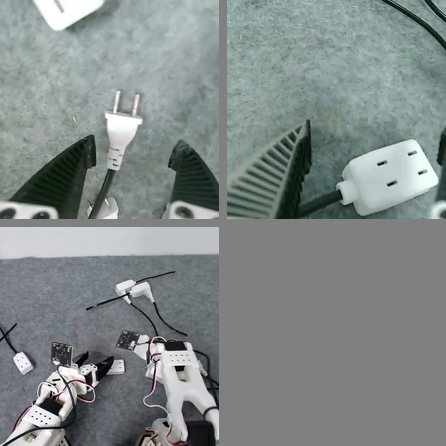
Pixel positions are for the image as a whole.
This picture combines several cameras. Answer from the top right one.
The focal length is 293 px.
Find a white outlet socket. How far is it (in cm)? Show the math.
Pixel: (390, 178)
Endpoints: (341, 195), (427, 160)
Size in pixels = sqrt((427 - 341)**2 + (195 - 160)**2) = 93 px
Physical size ~ 5.6 cm
Depth = focal length * physical size / size in pixels = 293 * 5.6 / 93 = 17.6 cm
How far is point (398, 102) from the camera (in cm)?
22.2
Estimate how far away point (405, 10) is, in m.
0.29
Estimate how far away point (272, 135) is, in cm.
18.1
